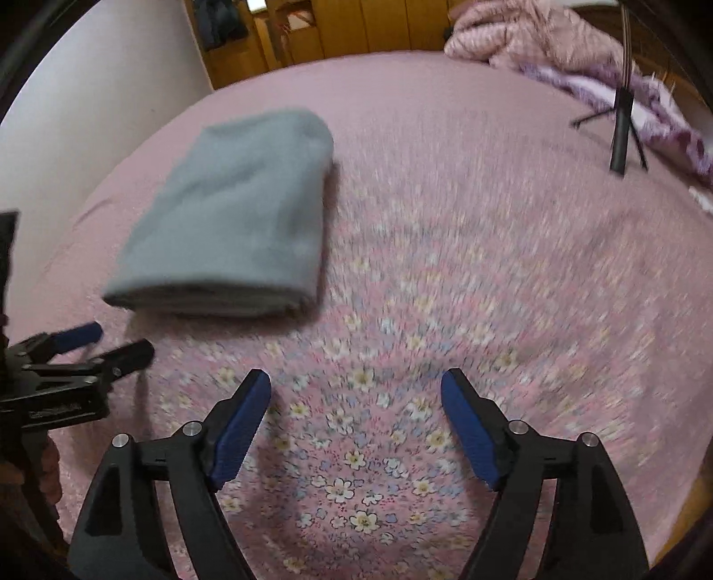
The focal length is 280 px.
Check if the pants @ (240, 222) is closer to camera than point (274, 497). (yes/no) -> No
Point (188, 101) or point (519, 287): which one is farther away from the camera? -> Point (188, 101)
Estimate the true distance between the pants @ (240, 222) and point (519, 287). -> 16.3 cm
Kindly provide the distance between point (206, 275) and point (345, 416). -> 9.6 cm
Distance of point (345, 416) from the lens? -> 11.5 cm
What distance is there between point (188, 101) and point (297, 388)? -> 293.7 cm
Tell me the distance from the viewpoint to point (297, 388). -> 12.4 cm
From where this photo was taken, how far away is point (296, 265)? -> 13.6 cm
